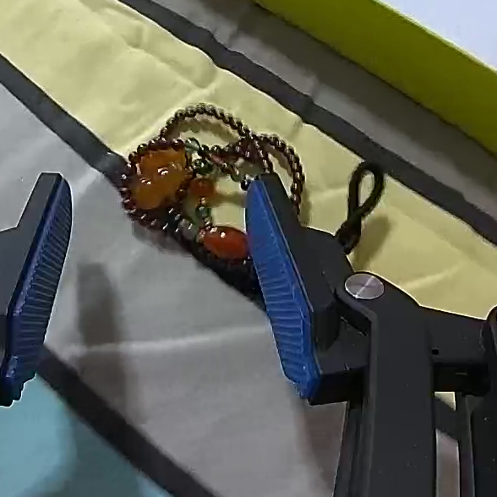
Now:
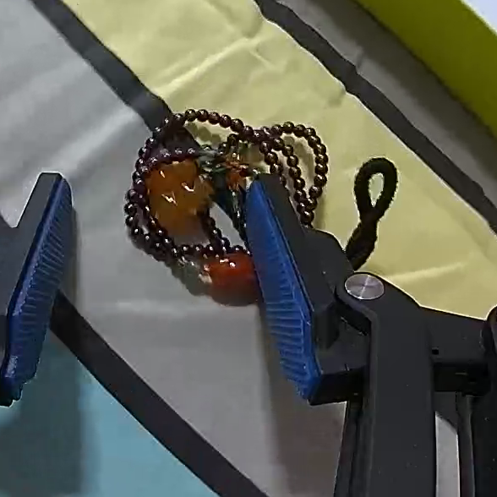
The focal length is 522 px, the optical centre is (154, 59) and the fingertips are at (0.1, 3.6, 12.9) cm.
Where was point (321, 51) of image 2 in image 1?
[275, 89]
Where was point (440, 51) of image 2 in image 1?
[394, 66]
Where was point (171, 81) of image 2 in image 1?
[131, 140]
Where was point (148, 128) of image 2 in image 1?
[113, 183]
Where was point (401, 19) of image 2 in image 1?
[354, 44]
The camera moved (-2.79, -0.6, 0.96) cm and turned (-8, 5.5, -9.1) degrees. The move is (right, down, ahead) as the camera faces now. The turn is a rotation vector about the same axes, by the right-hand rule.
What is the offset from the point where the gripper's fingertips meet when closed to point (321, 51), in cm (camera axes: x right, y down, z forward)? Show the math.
In image 1: (275, 89)
Lens distortion: small
Without the rotation = (275, 89) rotated by (8, -5.5, 9.1) degrees = (223, 31)
Disparity in x = 223 - 321 = -98 px
Pixels from centre = 223 - 154 = 69 px
Depth = (focal length * move right - pixels from centre * move ahead) / disparity = (522 * (-2.79) - 69 * 0.96) / (-98) = (-1456.38 - 66.24) / (-98) = -1522.62 / (-98) = 15.5 cm
Right of the camera: about 5.2 cm
Down from the camera: about -0.2 cm
From the fingertips = (right, down, depth) - fingertips = (5.2, -0.2, 15.5) - (0.1, 3.6, 12.9) = (5.1, -3.8, 2.6) cm
Is that point where the fingertips would close? no
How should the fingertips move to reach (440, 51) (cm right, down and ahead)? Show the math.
In image 1: (394, 66)
Lens distortion: too large to triangulate
Depth: about 13.9 cm
Right of the camera: about 8.5 cm
Down from the camera: about -0.2 cm
From the fingertips = (right, down, depth) - fingertips = (8.5, -0.2, 13.9) - (0.1, 3.6, 12.9) = (8.4, -3.8, 1.0) cm
Is that point where the fingertips would close? no
